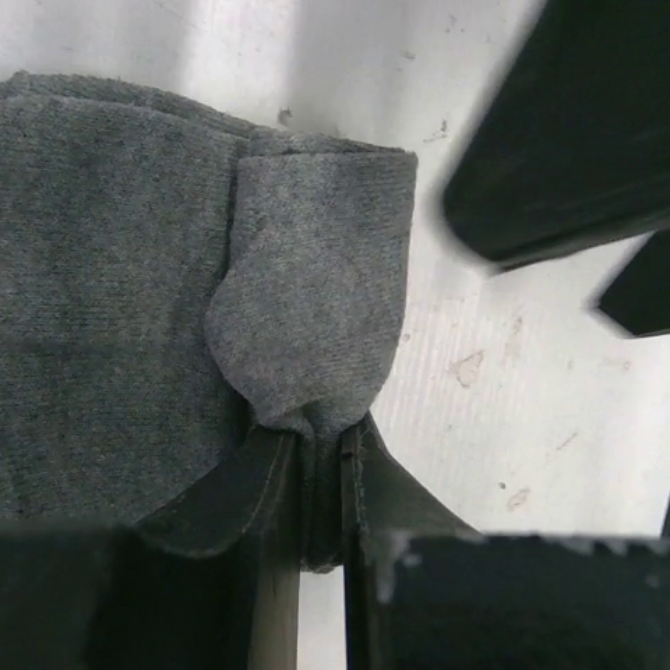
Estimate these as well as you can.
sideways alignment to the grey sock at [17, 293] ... 0.05 m left
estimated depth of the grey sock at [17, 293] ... 0.11 m
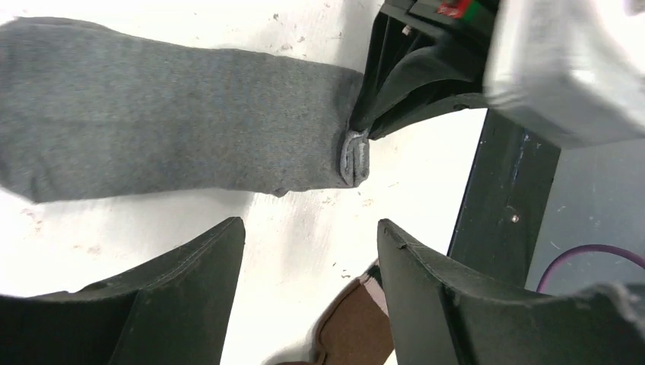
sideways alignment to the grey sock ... 0.10 m left
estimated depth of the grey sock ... 0.19 m
